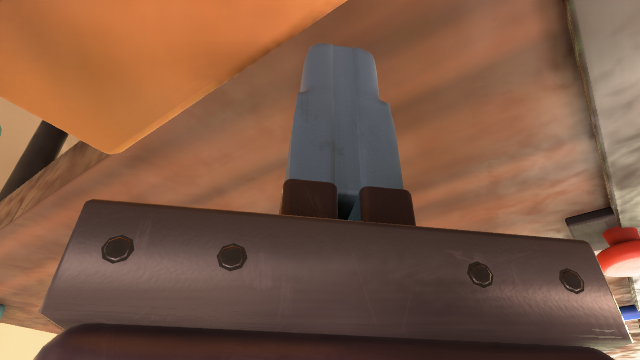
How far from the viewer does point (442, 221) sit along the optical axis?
0.969 feet

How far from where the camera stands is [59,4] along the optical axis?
102 mm

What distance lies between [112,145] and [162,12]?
0.067 meters

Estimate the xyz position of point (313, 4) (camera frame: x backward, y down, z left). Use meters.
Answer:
(-0.101, -0.046, 0.002)

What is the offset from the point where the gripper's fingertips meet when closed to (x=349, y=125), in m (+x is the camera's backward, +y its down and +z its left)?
(0.034, 0.015, -0.004)

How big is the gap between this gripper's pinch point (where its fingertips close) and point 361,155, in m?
0.046

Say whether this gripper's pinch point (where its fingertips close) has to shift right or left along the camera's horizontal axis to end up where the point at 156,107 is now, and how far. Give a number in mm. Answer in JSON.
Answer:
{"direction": "left", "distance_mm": 60}

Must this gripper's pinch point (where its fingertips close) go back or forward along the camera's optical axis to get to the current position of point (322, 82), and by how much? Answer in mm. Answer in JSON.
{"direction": "back", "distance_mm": 27}

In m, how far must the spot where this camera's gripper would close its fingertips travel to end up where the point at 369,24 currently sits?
0.052

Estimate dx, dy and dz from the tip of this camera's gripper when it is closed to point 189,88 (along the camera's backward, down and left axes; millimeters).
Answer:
(3, -1, 46)

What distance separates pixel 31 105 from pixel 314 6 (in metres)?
0.104

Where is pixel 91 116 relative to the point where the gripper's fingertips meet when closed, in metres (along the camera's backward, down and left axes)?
(-0.008, 0.006, 0.084)

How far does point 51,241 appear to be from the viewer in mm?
330

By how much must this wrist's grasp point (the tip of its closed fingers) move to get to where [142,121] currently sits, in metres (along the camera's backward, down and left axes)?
(-0.010, 0.008, 0.067)

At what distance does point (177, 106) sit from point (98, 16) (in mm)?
35

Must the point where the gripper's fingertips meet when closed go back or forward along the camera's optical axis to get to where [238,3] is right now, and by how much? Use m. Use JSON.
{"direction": "back", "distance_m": 0.027}

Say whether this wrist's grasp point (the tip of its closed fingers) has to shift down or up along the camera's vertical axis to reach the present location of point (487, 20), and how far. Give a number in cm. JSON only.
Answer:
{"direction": "up", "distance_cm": 3.7}

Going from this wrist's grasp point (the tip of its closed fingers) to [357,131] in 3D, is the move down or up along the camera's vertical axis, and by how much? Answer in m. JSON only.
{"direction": "down", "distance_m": 0.017}

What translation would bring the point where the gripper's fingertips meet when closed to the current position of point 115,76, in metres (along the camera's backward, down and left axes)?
(0.007, -0.004, 0.068)

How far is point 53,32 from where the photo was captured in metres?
0.109
